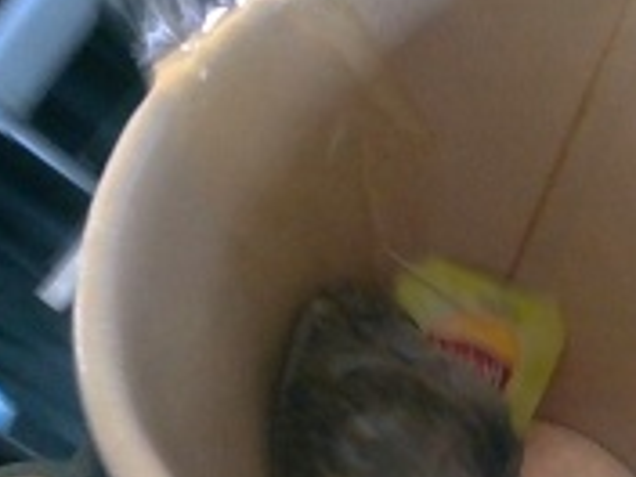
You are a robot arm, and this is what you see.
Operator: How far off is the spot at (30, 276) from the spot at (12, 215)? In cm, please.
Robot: 16 cm
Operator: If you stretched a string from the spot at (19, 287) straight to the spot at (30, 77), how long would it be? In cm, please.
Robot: 54 cm
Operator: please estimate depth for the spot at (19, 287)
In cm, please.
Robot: 215 cm
